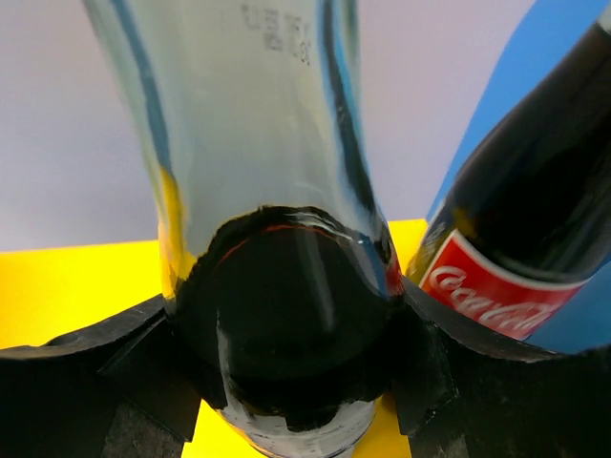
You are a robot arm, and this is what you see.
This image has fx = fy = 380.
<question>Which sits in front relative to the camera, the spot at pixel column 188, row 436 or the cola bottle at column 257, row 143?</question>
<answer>The cola bottle at column 257, row 143 is nearer the lens.</answer>
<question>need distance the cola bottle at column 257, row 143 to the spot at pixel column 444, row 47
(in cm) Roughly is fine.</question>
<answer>33 cm or so.</answer>
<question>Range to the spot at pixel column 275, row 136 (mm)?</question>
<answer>It's roughly 74 mm from the lens.</answer>
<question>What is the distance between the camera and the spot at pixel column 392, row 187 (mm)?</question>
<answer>473 mm from the camera.</answer>
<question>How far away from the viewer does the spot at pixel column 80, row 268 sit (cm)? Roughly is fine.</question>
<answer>Approximately 30 cm.</answer>
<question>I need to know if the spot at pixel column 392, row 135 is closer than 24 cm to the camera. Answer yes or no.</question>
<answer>No.</answer>
